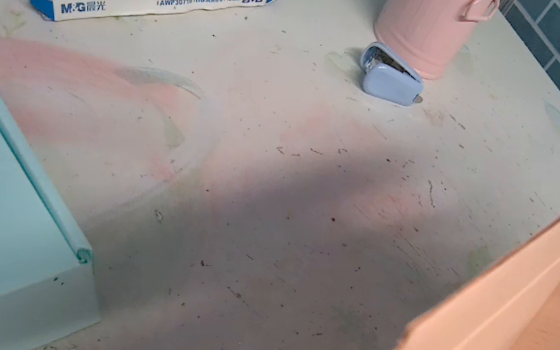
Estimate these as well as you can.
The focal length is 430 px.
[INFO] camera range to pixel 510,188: 0.423 m.
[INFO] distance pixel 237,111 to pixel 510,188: 0.283 m.
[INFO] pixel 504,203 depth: 0.403 m.
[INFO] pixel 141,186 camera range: 0.269 m.
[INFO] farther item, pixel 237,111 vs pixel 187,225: Pixel 237,111.
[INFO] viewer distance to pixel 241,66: 0.377 m.
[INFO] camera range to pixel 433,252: 0.324 m.
